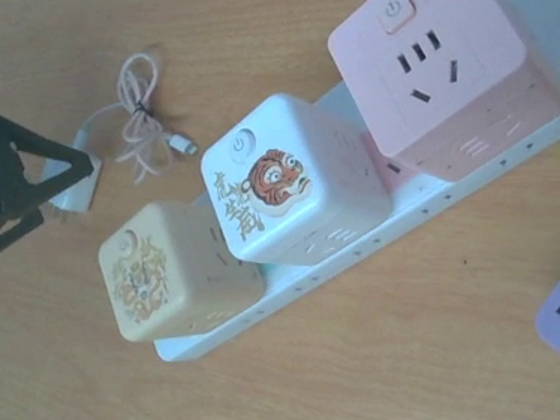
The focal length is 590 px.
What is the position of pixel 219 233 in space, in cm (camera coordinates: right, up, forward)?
(-3.1, -1.3, 30.2)

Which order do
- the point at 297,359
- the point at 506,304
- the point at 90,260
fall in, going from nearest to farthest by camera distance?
the point at 506,304 < the point at 297,359 < the point at 90,260

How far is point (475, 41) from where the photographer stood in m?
0.195

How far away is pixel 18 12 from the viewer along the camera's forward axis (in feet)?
1.875

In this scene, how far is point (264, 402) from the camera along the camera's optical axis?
34.5 cm

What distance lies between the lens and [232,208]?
0.255m

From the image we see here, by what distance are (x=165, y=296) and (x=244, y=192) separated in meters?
0.066

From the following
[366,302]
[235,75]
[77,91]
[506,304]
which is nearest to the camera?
[506,304]

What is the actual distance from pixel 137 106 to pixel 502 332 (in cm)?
30.6

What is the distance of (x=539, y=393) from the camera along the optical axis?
0.820 feet

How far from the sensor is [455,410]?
27.2 centimetres

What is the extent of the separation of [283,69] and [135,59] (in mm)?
146

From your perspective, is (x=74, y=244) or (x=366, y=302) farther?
(x=74, y=244)

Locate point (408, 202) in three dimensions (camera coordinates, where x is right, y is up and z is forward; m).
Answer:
(0.059, 0.003, 0.268)

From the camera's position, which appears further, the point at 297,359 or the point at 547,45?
the point at 297,359

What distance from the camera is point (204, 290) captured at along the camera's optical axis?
0.276 m

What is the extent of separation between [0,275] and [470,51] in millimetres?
490

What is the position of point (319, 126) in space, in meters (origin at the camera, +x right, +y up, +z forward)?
(0.017, 0.035, 0.251)

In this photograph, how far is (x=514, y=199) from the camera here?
268mm

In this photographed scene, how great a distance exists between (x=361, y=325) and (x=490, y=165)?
0.362 ft

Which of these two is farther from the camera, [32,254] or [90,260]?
[32,254]

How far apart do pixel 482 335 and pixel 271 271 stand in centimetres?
11.2

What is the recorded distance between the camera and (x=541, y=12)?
0.785 feet
